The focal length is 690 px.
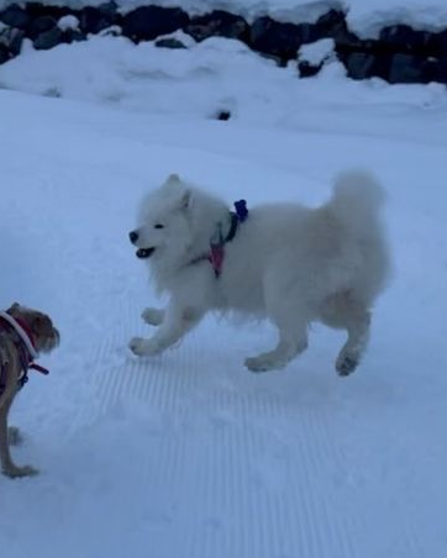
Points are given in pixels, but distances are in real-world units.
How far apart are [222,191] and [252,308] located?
431 centimetres

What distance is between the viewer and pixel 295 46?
15.5 m

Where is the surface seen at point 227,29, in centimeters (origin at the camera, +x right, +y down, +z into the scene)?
(8, -582, 1638)

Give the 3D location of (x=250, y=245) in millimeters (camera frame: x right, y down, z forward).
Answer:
(176, -229, 4742)

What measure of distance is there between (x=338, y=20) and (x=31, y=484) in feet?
46.0

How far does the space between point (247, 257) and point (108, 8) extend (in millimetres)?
14924

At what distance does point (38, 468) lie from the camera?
3.43m

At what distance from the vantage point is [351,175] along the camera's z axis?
4.48m

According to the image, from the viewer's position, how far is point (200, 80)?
51.9 ft

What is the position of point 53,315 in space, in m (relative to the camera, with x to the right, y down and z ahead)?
(-1.34, 0.29, 5.34)

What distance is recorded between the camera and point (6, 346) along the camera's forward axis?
10.9 feet

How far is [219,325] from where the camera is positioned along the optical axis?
5.80m

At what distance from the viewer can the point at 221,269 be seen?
475 centimetres

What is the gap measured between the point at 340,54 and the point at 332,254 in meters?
11.5

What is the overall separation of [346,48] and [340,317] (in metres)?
11.5

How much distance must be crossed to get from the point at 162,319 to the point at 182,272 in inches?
24.1

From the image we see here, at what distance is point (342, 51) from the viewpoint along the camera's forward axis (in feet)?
49.1

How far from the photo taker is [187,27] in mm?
16825
